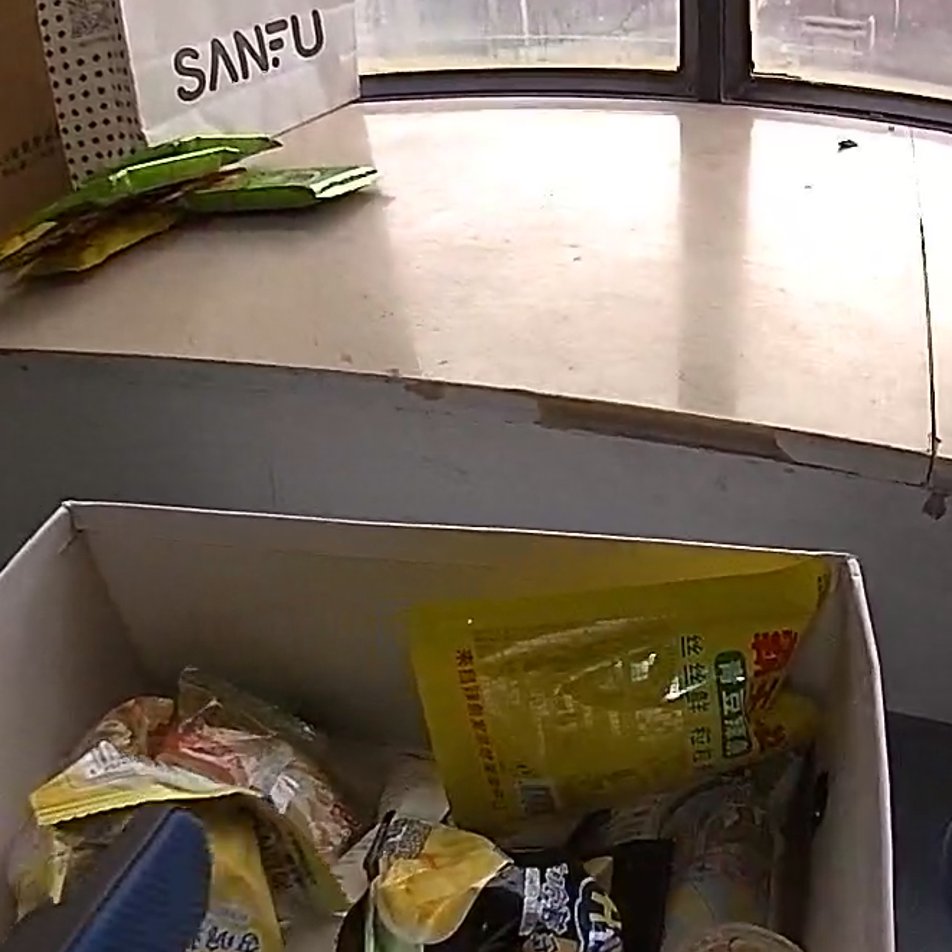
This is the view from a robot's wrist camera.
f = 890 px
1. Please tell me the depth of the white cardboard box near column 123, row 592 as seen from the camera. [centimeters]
Around 32.3 centimeters
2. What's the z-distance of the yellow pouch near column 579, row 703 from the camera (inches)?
Around 10.2 inches
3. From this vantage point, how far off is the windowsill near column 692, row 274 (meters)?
Around 0.400 meters
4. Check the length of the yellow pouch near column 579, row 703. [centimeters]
Around 10.9 centimeters
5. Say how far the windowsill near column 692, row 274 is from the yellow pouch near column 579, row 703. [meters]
Around 0.233 meters
